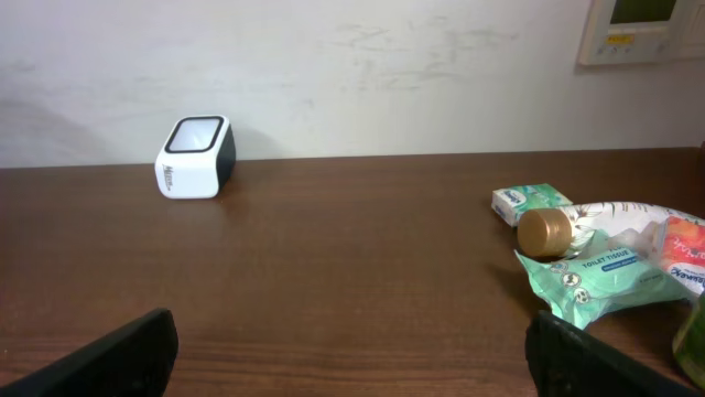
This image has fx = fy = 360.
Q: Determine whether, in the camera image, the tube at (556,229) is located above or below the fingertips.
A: above
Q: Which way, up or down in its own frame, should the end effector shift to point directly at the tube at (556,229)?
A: down
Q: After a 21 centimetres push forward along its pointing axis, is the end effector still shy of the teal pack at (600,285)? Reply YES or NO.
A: NO
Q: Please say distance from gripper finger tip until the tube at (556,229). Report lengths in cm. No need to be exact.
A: 31 centimetres
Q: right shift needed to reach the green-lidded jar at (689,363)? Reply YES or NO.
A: YES
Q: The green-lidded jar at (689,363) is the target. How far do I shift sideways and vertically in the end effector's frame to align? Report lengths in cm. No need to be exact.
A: right by 24 centimetres, then down by 14 centimetres
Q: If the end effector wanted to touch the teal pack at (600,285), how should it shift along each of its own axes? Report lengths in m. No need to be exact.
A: right by 0.20 metres, then down by 0.11 metres, then forward by 0.15 metres
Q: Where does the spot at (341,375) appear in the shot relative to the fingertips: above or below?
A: below
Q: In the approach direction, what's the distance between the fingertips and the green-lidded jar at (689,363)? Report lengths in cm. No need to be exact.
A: 11 centimetres
